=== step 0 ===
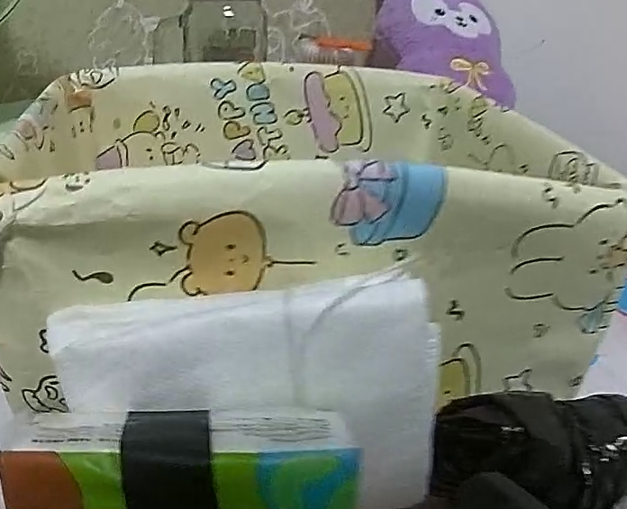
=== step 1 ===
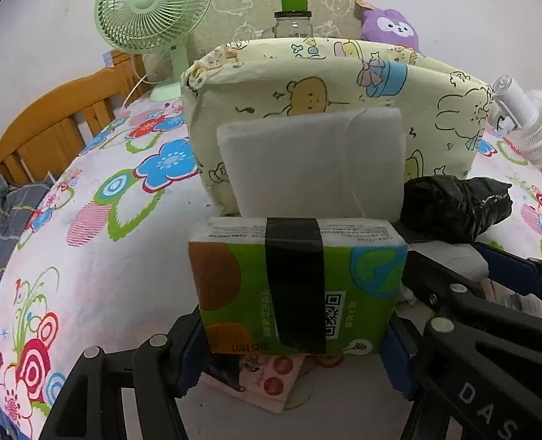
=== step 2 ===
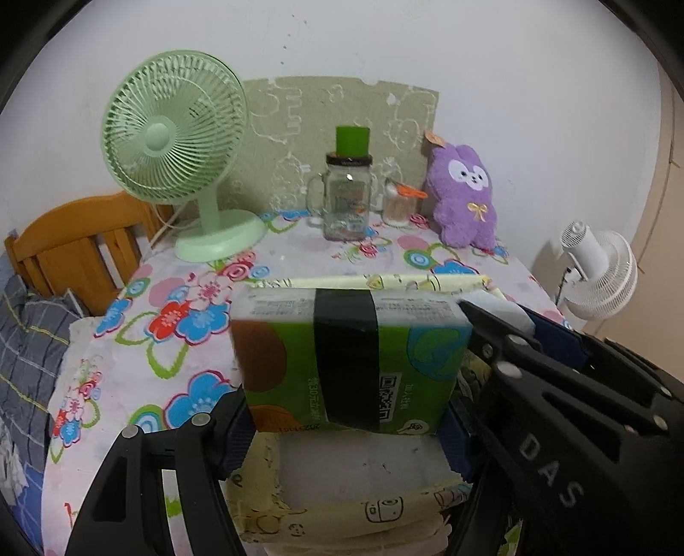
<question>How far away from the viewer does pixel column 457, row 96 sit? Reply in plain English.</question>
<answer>The z-distance from the camera to pixel column 457, row 96 is 37.8 cm.</answer>
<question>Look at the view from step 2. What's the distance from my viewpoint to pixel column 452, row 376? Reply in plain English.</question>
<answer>From the lens, pixel column 452, row 376 is about 7.6 cm away.</answer>
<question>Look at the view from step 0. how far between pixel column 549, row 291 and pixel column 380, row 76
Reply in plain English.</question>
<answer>As the crow flies, pixel column 549, row 291 to pixel column 380, row 76 is 15.1 cm.</answer>
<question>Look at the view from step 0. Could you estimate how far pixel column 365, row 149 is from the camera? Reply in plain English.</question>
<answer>Pixel column 365, row 149 appears at a camera distance of 27.8 cm.</answer>
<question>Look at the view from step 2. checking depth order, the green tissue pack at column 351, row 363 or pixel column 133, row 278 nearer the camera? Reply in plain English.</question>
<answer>Weighing the green tissue pack at column 351, row 363 against pixel column 133, row 278 for camera distance, the nearer is the green tissue pack at column 351, row 363.</answer>
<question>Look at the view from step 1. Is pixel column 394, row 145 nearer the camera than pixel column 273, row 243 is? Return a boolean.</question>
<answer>False</answer>
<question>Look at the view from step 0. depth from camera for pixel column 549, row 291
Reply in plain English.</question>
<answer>Pixel column 549, row 291 lies at roughly 16.0 cm from the camera.</answer>
